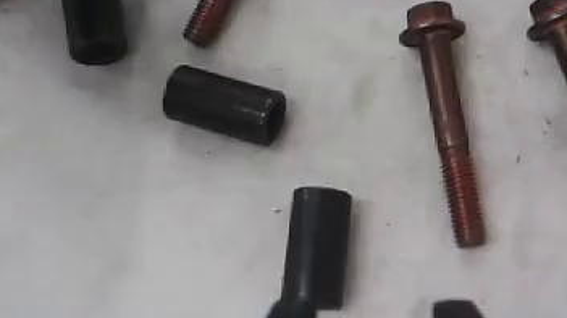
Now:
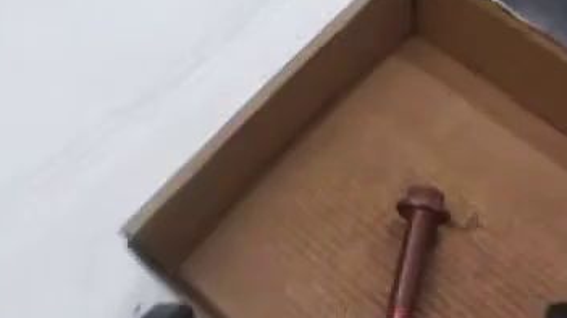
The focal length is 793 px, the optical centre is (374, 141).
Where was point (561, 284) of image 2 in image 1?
out of view
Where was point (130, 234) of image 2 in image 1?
out of view
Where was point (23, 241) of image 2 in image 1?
out of view
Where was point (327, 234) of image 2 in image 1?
out of view
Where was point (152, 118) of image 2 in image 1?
out of view
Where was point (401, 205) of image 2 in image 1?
out of view
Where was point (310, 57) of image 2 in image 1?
out of view
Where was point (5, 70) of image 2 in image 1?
out of view
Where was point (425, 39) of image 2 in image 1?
out of view
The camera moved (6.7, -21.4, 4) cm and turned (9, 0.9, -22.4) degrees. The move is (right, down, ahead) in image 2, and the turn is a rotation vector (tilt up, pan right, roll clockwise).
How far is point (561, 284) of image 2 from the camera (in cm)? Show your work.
In image 1: out of view, so can't triangulate
Estimated depth: about 29.6 cm
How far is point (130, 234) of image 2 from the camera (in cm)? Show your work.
In image 1: out of view, so can't triangulate
Estimated depth: about 26.1 cm
